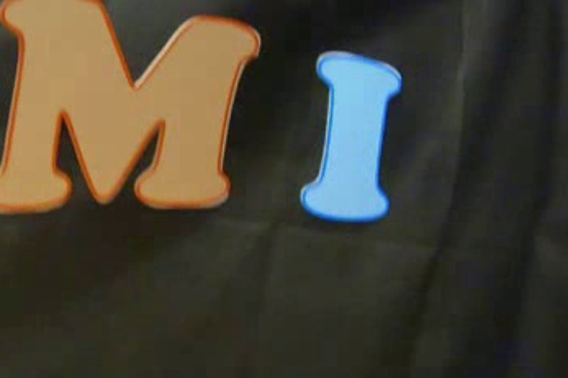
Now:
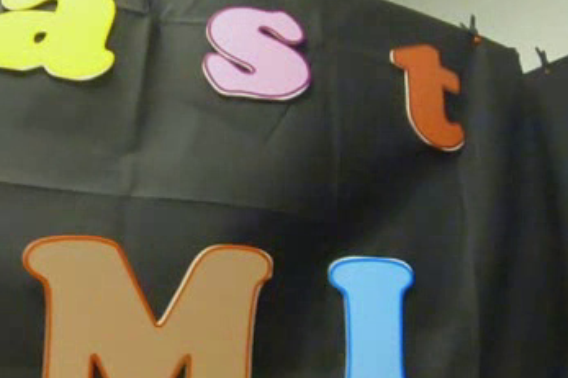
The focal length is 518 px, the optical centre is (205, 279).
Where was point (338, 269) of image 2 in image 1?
[327, 61]
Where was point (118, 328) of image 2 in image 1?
[92, 86]
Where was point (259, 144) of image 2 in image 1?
out of view
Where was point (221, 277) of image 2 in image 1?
[206, 47]
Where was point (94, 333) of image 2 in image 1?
[66, 88]
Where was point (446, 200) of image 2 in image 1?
[446, 26]
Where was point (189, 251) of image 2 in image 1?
[175, 19]
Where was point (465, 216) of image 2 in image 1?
[463, 46]
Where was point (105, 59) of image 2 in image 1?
out of view
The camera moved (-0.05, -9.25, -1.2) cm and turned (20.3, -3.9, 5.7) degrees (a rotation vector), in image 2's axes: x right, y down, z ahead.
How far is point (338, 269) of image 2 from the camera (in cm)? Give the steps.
In image 1: (327, 61)
Lens distortion: too large to triangulate
Estimated depth ≈ 71.1 cm
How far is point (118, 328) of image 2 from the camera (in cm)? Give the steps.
In image 1: (92, 86)
Lens distortion: too large to triangulate
Estimated depth ≈ 62.5 cm
